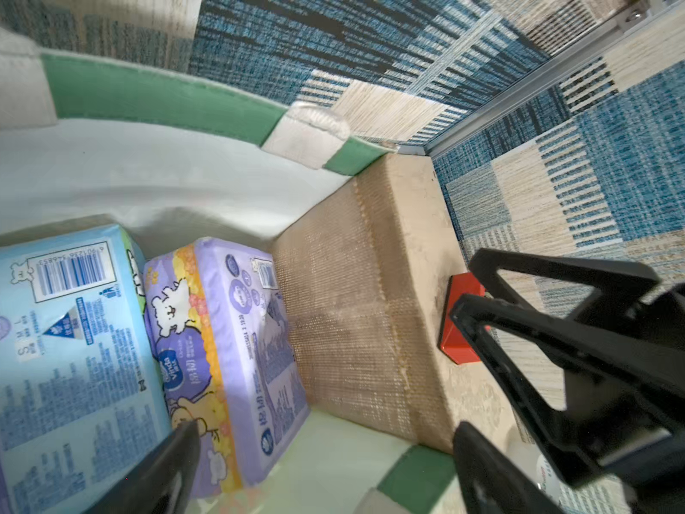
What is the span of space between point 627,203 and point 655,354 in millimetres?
525

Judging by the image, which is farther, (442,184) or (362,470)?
(442,184)

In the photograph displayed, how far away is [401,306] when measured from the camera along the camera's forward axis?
0.181 metres

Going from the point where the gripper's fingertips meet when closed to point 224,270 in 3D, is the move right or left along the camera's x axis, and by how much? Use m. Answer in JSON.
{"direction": "left", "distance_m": 0.067}

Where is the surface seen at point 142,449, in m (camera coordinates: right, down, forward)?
(-0.108, 0.097, 0.153)

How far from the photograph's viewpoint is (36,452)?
0.133 metres

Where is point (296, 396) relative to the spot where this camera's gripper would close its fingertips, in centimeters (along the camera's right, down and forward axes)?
(-3.2, 5.3, 12.7)

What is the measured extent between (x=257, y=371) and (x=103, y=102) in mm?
144

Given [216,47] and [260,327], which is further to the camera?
[216,47]

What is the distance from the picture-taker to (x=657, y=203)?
460mm

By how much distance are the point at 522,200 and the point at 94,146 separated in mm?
671

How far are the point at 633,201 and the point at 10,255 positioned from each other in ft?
2.372

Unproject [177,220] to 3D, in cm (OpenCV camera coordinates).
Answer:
(-12.0, -2.5, 20.3)

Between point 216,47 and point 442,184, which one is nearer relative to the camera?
point 216,47

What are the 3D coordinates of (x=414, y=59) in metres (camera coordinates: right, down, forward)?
(0.104, -0.269, 0.415)

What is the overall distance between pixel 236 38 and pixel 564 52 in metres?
0.548

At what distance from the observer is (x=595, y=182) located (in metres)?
0.510

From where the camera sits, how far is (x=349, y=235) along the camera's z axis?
0.679 feet

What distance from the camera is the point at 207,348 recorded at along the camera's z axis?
0.166 metres

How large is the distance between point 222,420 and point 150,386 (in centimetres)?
4.4

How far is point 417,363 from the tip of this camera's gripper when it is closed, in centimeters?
9.4

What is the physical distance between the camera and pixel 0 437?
128mm

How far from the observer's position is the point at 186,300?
0.550 ft

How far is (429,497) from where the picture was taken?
0.146 metres

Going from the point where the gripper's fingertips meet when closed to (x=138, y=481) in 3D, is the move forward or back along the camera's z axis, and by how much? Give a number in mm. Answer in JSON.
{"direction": "back", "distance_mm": 32}

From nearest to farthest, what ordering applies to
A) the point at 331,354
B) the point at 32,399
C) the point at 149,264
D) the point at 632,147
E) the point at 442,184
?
the point at 32,399 → the point at 149,264 → the point at 331,354 → the point at 632,147 → the point at 442,184

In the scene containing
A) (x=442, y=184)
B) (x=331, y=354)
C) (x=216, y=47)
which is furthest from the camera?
(x=442, y=184)
